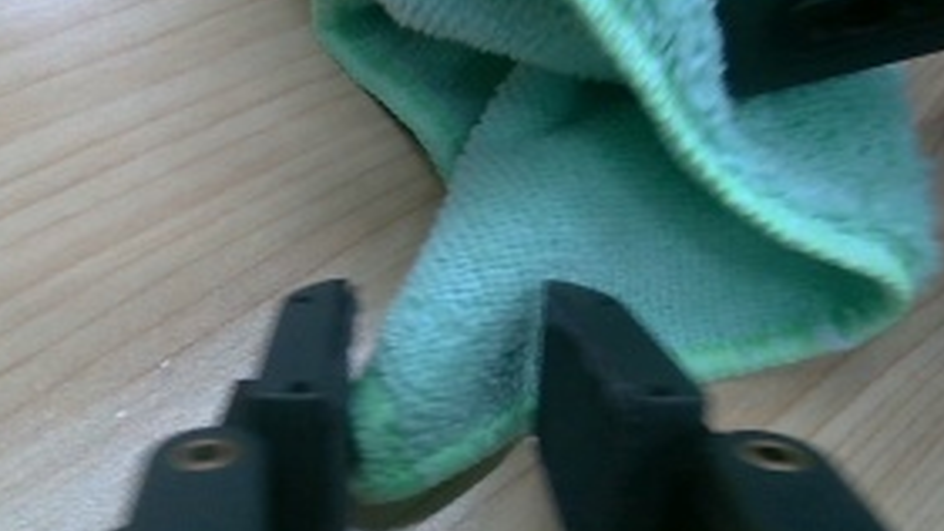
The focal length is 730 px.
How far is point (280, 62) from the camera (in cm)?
14.7
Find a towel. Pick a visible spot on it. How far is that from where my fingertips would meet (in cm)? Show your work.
Where the fingertips would meet: at (465, 366), depth ≈ 11.2 cm
Towel: at (670, 193), depth ≈ 10.8 cm
Ahead = object depth − fingertip depth = 10.8 − 11.2 = -0.4 cm
Right of the fingertips ≈ 3.0 cm
Down from the fingertips ≈ -2.6 cm
Straight-line distance = √(ahead² + right² + down²) = √((-0.4)² + 3.0² + (-2.6)²) = 4.0 cm
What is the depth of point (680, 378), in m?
0.074
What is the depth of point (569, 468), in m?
0.084
